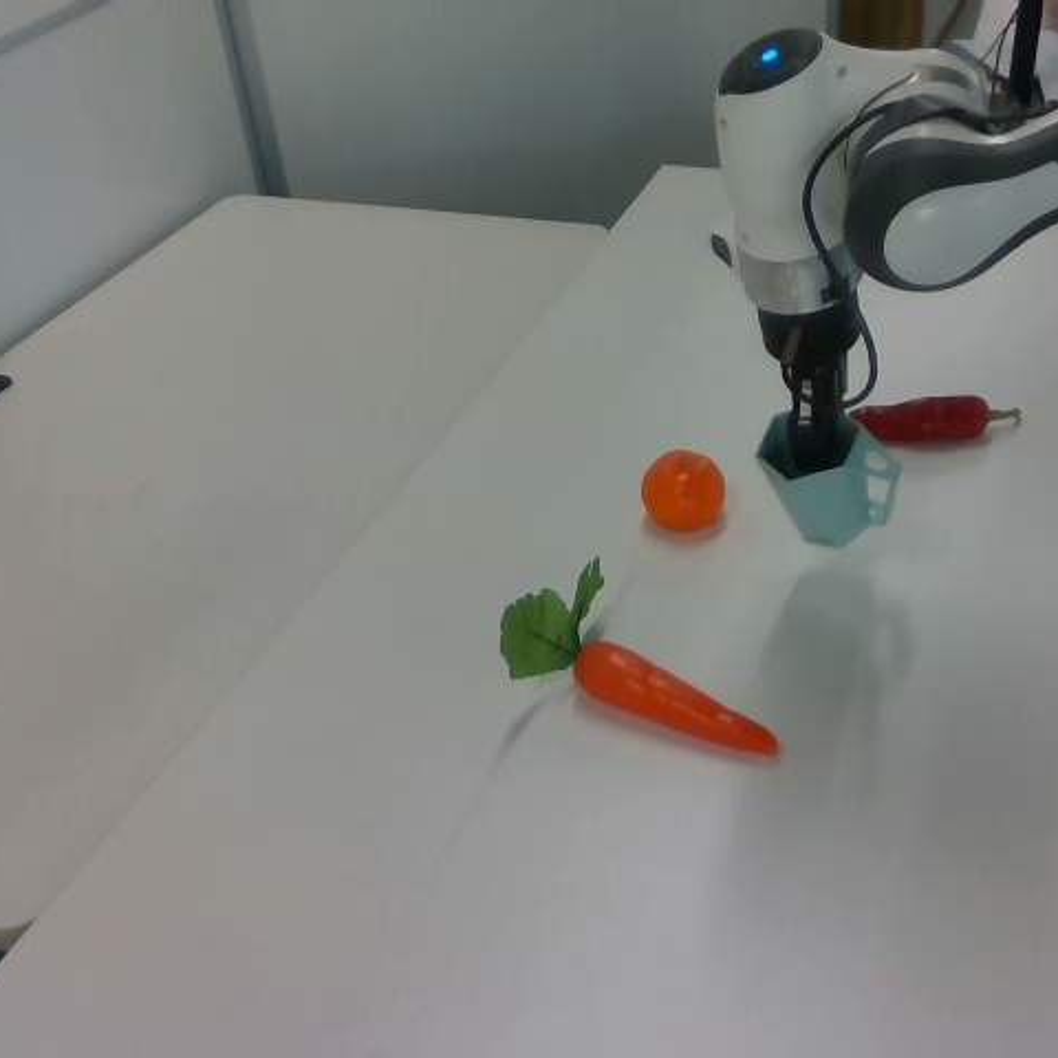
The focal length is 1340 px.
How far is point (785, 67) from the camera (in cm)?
84.4
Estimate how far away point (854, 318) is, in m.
0.99
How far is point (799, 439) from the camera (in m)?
1.03
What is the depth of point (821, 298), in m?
0.95
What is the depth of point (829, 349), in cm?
98.7
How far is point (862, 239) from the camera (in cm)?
82.7
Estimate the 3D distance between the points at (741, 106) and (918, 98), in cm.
11.0
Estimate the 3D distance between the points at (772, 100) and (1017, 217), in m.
0.17
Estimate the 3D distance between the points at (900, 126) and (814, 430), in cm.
25.3
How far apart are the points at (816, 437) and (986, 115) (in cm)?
26.8
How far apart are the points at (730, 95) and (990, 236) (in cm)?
19.0
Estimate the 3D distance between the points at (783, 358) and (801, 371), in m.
0.02
